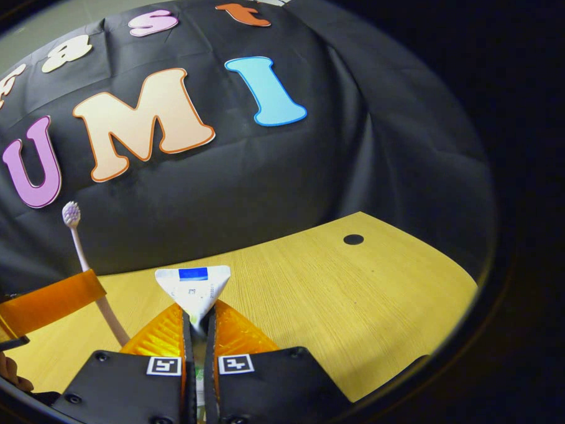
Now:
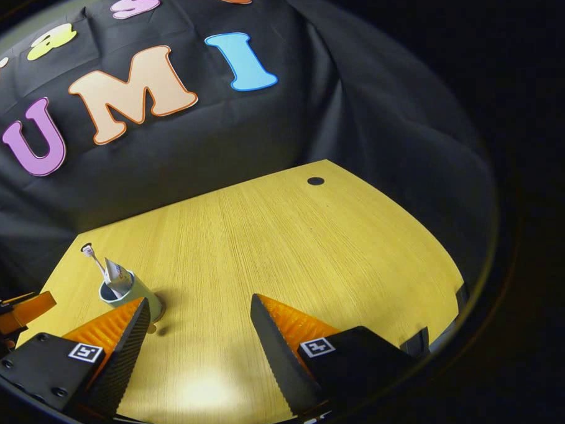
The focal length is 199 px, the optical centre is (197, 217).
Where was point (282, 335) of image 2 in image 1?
on the gripper
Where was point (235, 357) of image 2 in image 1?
out of view
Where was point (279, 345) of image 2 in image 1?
on the gripper
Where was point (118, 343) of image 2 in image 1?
on the gripper
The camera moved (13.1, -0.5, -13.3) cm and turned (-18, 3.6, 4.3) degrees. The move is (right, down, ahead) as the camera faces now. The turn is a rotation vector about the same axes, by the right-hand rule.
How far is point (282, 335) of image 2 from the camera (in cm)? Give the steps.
Same point in image 1: it moves with the camera, so can't triangulate
Depth by eye ~ 8.2 cm
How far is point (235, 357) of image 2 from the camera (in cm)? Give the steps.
Same point in image 1: out of view, so can't triangulate
Depth by eye ~ 20.7 cm
